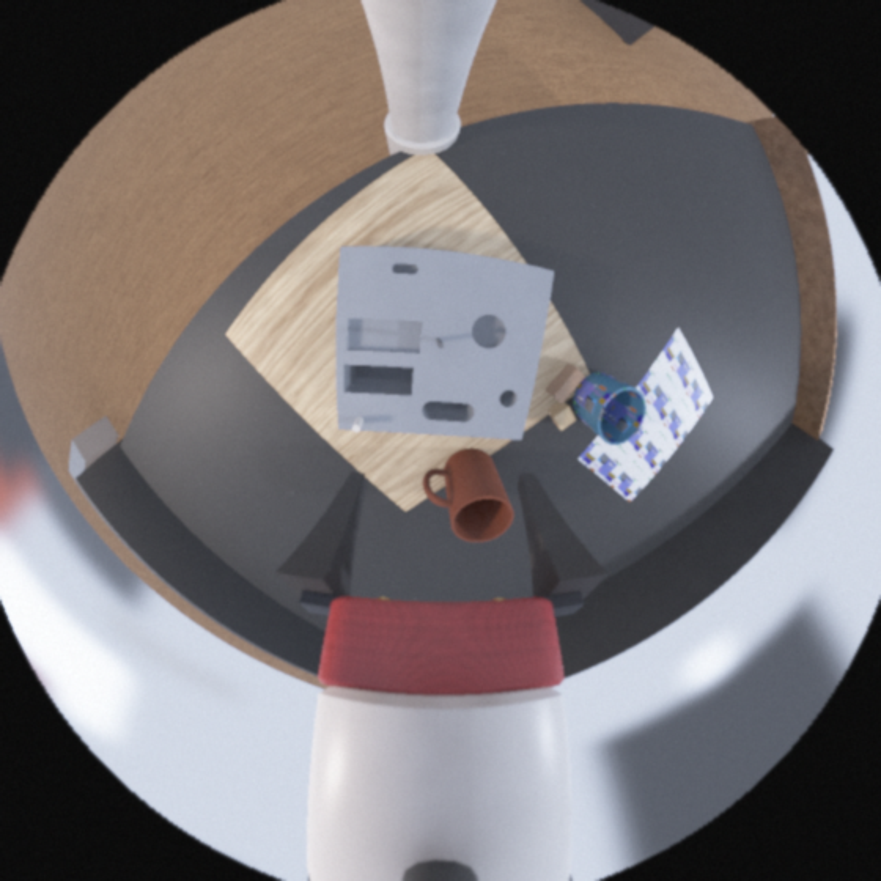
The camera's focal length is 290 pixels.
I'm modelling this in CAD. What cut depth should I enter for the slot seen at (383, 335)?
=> 0.4 inches
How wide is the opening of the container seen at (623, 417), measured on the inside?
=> 3.1 inches
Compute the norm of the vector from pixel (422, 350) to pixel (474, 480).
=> 6.6 inches
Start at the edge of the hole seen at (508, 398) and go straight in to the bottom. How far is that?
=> 1.0 inches
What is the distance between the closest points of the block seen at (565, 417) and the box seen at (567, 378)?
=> 0.5 inches
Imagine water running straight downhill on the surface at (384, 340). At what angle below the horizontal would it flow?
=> 1 deg
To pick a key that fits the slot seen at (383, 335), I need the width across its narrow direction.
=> 1.3 inches
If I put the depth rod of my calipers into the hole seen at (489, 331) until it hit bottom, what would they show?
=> 0.6 inches
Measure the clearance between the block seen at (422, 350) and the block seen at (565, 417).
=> 2.4 inches
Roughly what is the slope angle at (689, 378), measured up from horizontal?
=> 0 deg
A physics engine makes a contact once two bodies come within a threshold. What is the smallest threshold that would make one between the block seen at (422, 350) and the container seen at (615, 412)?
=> 3.8 inches
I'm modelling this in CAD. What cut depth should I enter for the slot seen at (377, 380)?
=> 2.5 inches
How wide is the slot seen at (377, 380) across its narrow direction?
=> 1.2 inches
